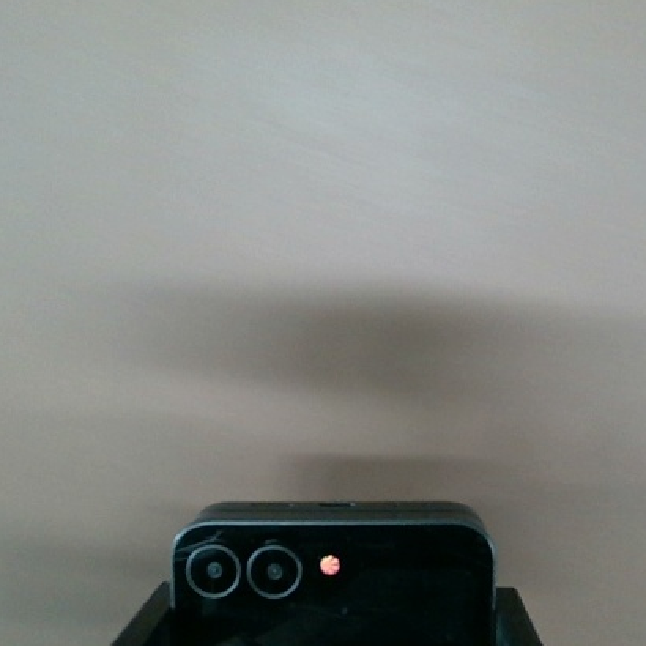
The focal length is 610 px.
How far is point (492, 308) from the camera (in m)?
0.210
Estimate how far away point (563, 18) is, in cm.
18.9
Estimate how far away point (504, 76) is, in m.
0.193
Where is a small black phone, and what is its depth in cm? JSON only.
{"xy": [337, 618], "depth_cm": 13.2}
